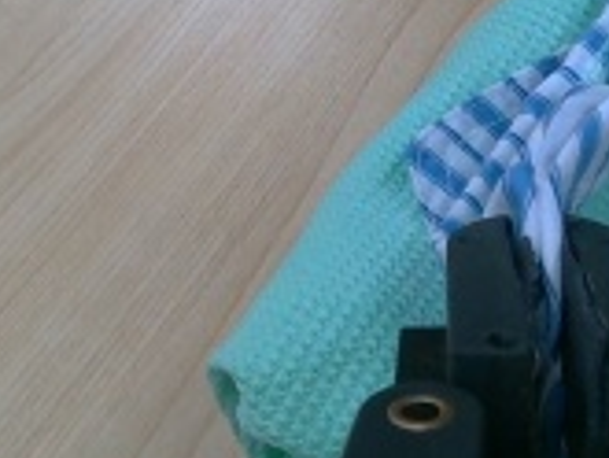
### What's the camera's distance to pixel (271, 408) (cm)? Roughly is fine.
Looks like 12 cm.

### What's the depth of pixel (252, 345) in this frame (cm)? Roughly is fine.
It's about 13 cm away.

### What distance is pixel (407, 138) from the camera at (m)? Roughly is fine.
Depth: 0.17 m.

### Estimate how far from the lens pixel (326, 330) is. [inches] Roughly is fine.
Around 5 in.

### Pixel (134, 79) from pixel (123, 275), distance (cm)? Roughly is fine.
About 6 cm.

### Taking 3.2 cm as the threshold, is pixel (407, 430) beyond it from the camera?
Yes.

